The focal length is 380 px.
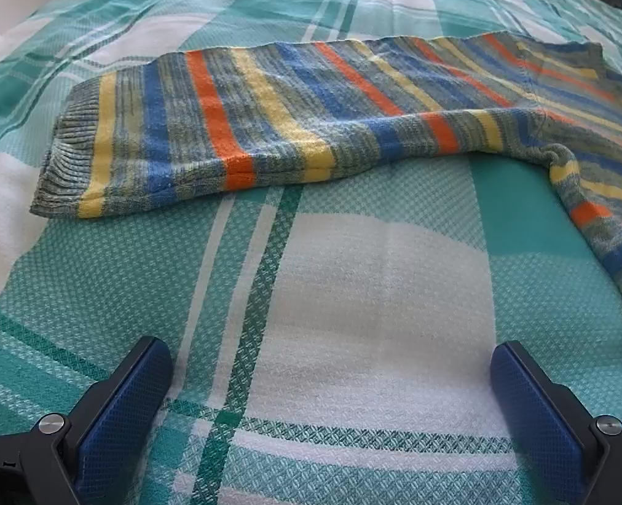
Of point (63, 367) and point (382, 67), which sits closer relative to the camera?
point (63, 367)

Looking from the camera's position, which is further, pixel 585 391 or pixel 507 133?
pixel 507 133

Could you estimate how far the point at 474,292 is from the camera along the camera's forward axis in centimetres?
10.9

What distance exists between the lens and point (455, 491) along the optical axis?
75mm

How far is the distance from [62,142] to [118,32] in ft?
0.465

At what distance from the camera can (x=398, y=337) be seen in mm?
98

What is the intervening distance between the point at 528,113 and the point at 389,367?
0.510 ft

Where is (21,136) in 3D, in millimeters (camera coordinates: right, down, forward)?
(-153, -58, 149)

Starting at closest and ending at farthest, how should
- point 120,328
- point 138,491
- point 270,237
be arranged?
point 138,491 < point 120,328 < point 270,237

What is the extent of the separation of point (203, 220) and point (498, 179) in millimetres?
122

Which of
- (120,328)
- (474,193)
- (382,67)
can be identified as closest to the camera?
(120,328)

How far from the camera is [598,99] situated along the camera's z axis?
21.7cm

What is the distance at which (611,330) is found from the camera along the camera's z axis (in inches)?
3.94

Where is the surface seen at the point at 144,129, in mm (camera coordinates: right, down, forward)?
(-75, -54, 151)

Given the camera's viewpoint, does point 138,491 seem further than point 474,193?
No

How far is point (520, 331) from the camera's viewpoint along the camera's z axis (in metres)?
0.100

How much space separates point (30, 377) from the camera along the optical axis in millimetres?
81

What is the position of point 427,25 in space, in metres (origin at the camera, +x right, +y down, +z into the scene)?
(0.093, -0.184, 0.259)

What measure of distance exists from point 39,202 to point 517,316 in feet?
0.563

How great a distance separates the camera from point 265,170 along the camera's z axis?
0.132 m

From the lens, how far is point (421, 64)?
211 mm

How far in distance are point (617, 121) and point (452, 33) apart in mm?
150
